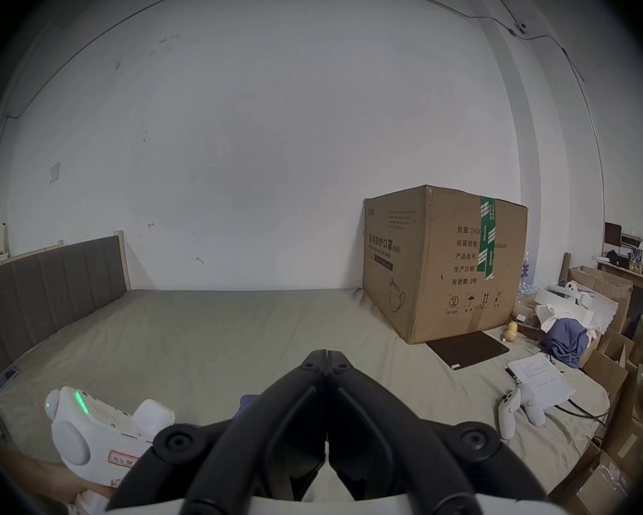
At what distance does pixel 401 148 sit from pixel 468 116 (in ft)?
2.254

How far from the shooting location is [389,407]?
0.194 feet

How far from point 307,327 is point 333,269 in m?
0.501

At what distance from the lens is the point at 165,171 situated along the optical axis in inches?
38.39

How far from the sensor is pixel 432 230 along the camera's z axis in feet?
1.823

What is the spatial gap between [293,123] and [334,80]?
380mm

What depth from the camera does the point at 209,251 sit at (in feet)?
3.584

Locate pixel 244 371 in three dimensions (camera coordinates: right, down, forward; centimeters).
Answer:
(-20.1, 29.4, 48.5)

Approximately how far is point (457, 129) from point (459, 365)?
4.682 feet

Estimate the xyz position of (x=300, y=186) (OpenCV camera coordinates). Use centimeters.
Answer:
(-11.3, -37.3, 108.9)

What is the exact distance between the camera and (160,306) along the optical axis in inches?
32.75

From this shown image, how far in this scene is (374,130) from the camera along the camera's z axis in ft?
3.484

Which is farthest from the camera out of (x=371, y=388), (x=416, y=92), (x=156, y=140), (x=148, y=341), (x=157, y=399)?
(x=416, y=92)

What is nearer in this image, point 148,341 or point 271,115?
point 148,341

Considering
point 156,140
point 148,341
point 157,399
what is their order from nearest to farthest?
point 157,399 → point 148,341 → point 156,140

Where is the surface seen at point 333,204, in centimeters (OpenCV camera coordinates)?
(6.2, -28.4, 112.6)

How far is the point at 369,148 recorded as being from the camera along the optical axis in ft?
3.549

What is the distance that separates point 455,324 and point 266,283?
942 millimetres

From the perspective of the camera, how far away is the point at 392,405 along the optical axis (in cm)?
6.0

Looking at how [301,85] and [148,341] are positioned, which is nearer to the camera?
[148,341]

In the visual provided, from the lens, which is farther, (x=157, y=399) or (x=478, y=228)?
(x=478, y=228)

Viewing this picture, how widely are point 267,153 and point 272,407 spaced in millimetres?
1177

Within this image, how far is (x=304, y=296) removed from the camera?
3.428ft
